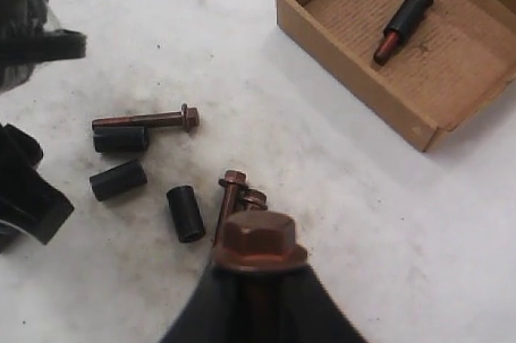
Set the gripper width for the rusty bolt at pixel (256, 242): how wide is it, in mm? approximately 16 millimetres
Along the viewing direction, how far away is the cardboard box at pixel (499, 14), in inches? approximately 17.2 inches
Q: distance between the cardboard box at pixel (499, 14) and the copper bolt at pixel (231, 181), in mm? approximately 252 millimetres
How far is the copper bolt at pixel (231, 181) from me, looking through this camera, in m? approximately 0.363 metres
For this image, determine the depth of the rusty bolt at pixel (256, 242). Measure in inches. approximately 4.4 inches
